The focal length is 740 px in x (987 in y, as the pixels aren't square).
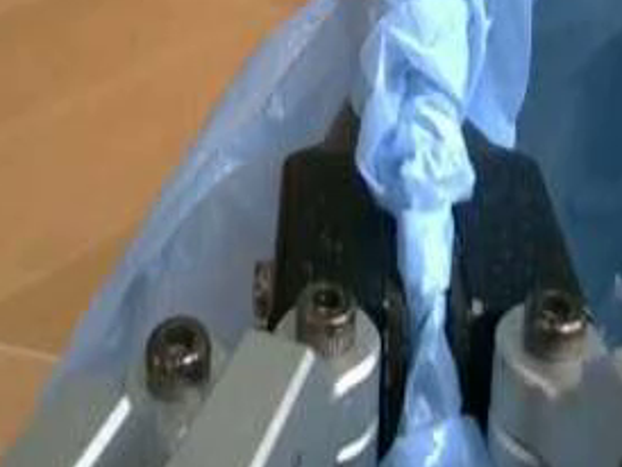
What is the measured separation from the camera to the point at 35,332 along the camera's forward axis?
580mm

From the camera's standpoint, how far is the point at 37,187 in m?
0.655

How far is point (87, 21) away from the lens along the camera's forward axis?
0.781 metres

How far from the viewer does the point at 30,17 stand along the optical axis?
772 millimetres

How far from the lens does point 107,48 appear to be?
2.500 ft

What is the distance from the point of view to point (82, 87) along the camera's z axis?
2.387ft
